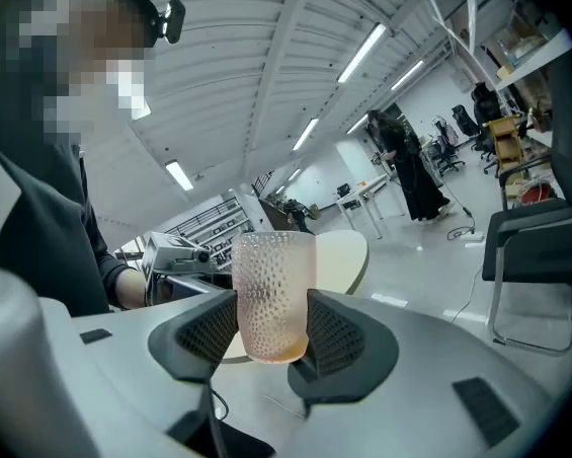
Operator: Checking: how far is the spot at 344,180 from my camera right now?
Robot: 4.69m or so.
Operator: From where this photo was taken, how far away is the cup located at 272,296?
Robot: Close to 0.10m.
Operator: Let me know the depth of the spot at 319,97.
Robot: Close to 2.70m.
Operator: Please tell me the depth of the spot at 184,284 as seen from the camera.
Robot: 0.14m from the camera.
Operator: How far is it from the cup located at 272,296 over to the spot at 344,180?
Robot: About 5.22m.
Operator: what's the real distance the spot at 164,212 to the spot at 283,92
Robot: 4.32m
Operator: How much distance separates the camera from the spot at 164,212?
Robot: 3.64m.
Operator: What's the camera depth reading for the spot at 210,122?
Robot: Looks like 1.94m.
